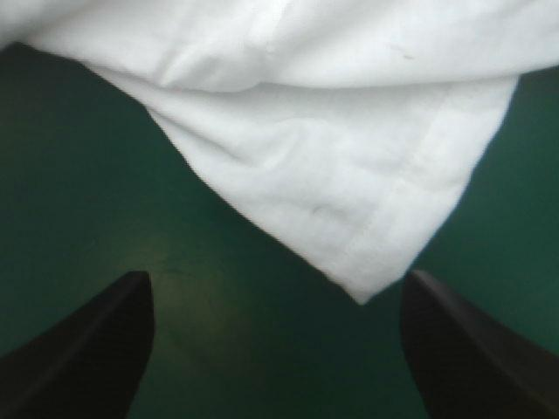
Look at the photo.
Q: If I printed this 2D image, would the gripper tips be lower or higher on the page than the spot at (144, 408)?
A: The gripper tips are higher in the 2D image.
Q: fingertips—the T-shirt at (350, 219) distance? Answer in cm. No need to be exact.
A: 4 cm from the fingertips.
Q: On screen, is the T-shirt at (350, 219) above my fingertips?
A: Yes.
